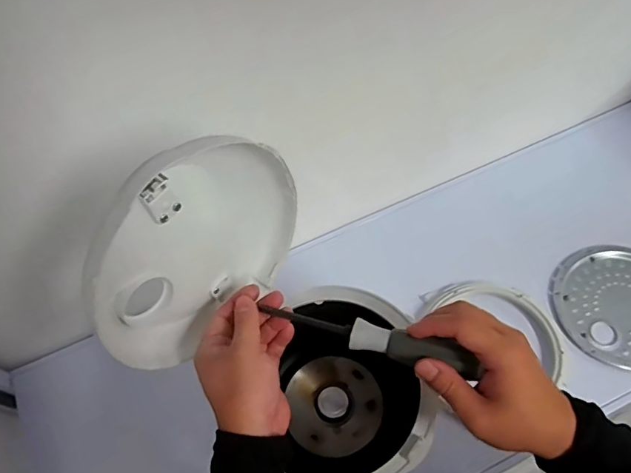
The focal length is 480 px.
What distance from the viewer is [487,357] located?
1.163 feet

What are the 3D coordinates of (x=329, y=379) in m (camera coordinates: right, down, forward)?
(0.017, 0.170, 0.560)

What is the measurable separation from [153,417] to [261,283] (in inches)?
13.73

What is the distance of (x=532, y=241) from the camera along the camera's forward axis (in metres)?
0.824

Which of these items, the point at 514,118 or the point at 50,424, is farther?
the point at 514,118

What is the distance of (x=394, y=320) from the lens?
492mm

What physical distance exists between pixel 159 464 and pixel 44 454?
0.150 metres

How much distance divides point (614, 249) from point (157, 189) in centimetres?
67.2

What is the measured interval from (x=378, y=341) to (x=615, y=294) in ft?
1.544

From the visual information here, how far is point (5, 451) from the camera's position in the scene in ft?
2.143

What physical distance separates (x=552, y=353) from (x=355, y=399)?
0.296 m

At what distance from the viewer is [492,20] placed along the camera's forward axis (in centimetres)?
73.3

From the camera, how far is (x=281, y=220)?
479 millimetres

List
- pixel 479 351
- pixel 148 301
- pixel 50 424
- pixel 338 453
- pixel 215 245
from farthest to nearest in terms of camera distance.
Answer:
pixel 50 424
pixel 338 453
pixel 215 245
pixel 148 301
pixel 479 351

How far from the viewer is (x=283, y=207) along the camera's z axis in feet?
1.551

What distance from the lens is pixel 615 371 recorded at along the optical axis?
0.621m

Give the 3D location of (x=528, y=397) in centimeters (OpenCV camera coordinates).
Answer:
(15.8, 12.0, 34.7)

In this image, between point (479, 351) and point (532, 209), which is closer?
point (479, 351)

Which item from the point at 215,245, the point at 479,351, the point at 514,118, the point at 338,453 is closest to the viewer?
the point at 479,351

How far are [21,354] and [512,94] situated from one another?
0.816 metres

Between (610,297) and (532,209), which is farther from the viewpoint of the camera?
(532,209)

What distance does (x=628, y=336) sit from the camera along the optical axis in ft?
2.123

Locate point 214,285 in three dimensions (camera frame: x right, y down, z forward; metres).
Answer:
(-0.095, 0.047, 0.454)
